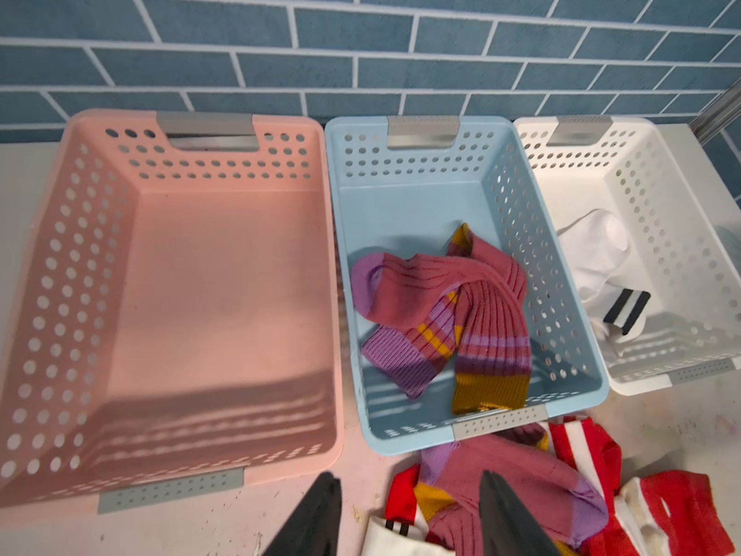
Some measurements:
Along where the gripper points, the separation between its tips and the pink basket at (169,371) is 16cm.
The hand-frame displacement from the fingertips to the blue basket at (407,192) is 0cm left, 2cm up and 34cm forward.
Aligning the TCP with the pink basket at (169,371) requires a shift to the left.
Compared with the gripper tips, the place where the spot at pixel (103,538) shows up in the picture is lower.
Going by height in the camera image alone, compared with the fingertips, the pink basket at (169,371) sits higher.
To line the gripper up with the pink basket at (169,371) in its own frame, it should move 22cm left and 10cm down.
